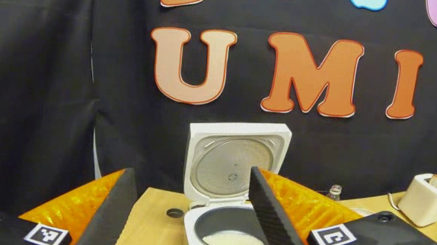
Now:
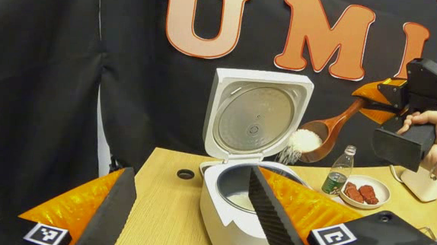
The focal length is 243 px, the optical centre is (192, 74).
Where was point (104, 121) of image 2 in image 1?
[100, 160]
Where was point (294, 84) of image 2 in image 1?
[270, 135]
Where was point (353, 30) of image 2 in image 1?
[341, 66]
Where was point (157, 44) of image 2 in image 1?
[147, 90]
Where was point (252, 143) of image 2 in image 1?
[232, 188]
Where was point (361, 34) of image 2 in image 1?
[350, 70]
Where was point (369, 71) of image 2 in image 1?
[360, 106]
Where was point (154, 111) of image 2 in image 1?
[148, 152]
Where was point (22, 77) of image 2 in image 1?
[18, 122]
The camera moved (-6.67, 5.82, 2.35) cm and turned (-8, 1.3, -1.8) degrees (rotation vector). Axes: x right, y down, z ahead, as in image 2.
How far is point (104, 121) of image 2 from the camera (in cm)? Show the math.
Match in image 1: (100, 160)
Lens distortion: too large to triangulate
Depth by eye ≈ 101.3 cm
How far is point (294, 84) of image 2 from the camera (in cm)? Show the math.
Match in image 1: (270, 135)
Lens distortion: too large to triangulate
Depth by eye ≈ 49.1 cm
